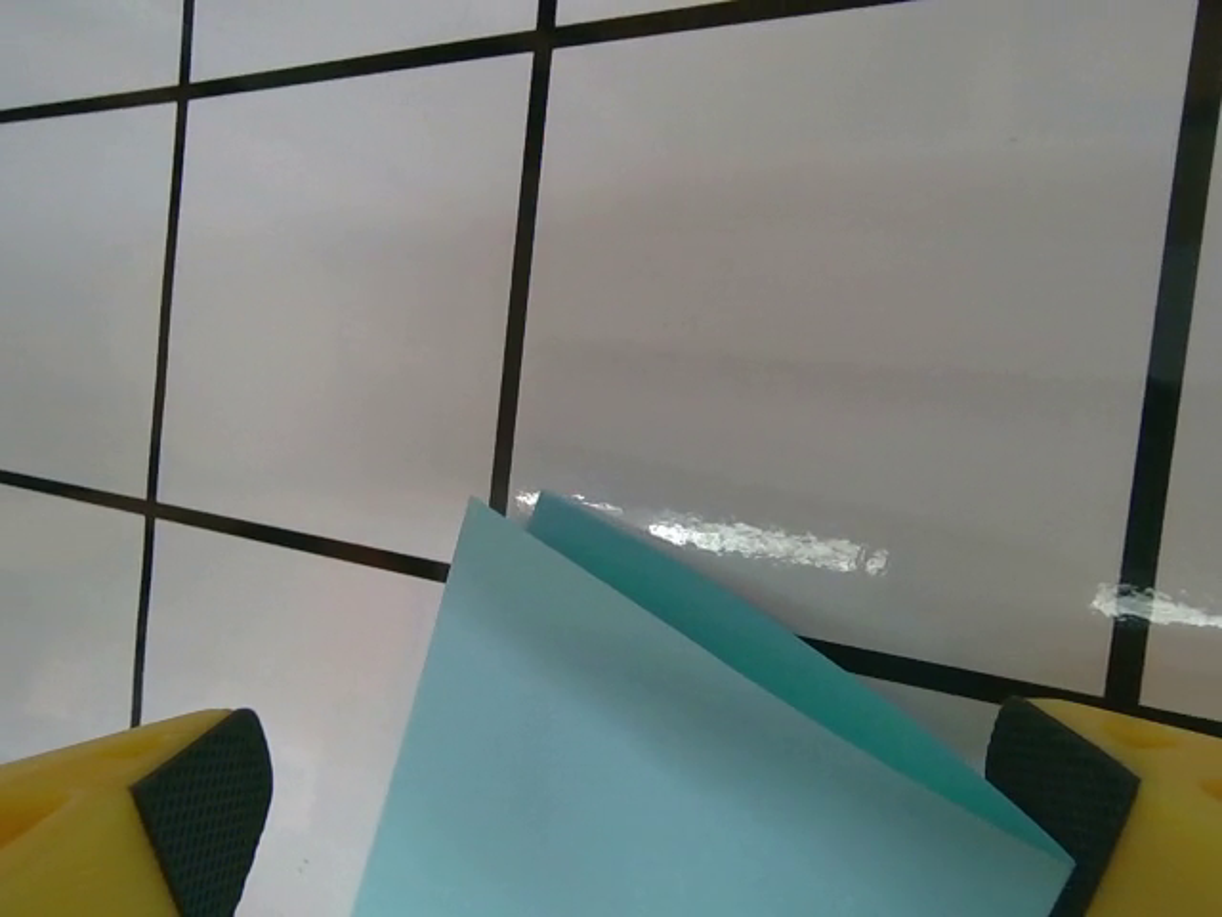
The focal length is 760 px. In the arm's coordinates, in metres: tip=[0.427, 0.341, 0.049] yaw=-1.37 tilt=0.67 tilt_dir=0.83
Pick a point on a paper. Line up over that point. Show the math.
Paper: at (592, 768)
Going straight down, the gripper lands at: (707, 691)
Gap right in the image ~ -0.020 m
Gap up in the image ~ -0.015 m
Image right, in the arm's axes = (cos(yaw), sin(yaw)) = (cos(-1.37), sin(-1.37)) = (0.199, -0.980)
Image up, in the arm's axes = (-sin(yaw), cos(yaw)) = (0.980, 0.199)
Move = gap right * image right + gap up * image up = -0.020 * (0.199, -0.980) + (-0.015) * (0.980, 0.199) = (-0.019, 0.017) m
Goal = tip + move = (0.427, 0.341) + (-0.019, 0.017) = (0.408, 0.358) m
Length of the move = sqrt((-0.019)**2 + 0.017**2) = 0.025 m
Lined up to begin with (within 0.02 m)? 0.025 >= 0.02, so no
